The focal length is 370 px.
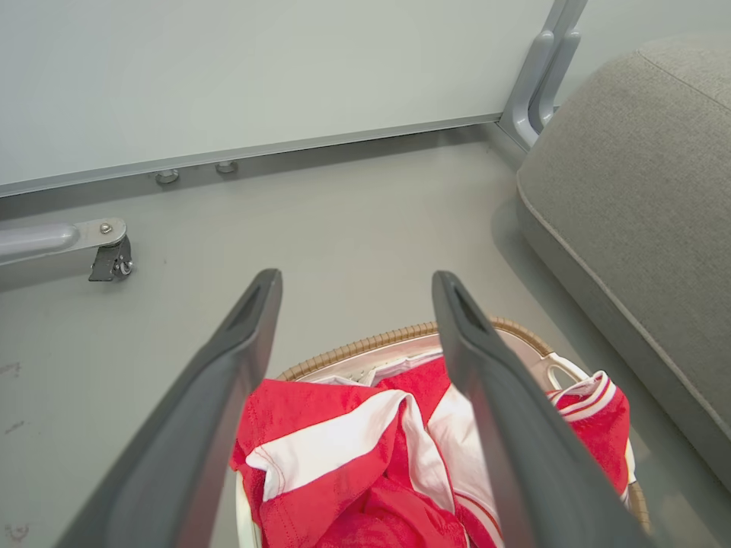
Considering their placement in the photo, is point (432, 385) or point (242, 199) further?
point (242, 199)

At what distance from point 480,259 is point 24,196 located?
761 mm

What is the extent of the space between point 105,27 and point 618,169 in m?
0.598

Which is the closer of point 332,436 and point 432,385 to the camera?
point 332,436

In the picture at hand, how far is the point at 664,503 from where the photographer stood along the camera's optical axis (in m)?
0.442

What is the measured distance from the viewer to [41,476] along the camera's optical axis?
14.52 inches

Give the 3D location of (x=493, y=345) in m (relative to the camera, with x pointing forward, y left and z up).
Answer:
(0.084, -0.028, -0.016)

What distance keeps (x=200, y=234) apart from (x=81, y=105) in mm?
229

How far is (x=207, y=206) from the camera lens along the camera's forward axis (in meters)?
0.610

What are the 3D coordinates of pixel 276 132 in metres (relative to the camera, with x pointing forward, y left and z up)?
(0.591, 0.143, 0.231)

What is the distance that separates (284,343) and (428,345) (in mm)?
207

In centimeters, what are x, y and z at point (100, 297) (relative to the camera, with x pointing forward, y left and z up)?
(49.1, 36.5, -3.2)

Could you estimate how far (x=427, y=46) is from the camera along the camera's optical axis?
57.5 centimetres

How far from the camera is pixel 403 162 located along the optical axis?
74.4cm

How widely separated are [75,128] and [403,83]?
490 millimetres

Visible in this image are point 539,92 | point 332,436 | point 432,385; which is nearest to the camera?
point 332,436

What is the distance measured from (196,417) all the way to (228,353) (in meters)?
0.015

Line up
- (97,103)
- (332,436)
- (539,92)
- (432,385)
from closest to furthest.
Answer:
1. (332,436)
2. (432,385)
3. (97,103)
4. (539,92)

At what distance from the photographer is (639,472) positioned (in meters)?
0.460

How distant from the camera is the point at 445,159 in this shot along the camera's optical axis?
766mm

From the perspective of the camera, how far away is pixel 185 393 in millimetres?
67

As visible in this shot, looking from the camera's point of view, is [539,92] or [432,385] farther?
[539,92]

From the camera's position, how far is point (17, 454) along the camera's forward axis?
0.375m
